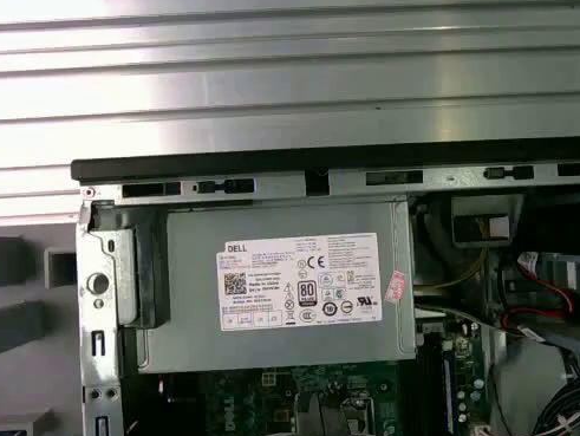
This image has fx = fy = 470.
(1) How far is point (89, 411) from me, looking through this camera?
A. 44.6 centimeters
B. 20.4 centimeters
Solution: B
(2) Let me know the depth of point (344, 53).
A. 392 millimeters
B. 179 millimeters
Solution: A
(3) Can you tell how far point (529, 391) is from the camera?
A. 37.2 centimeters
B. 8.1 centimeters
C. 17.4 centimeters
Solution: A
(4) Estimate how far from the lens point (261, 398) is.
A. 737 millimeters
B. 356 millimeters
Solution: B
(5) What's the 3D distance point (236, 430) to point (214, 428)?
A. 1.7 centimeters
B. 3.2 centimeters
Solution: A
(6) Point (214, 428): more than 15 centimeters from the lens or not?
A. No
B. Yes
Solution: B
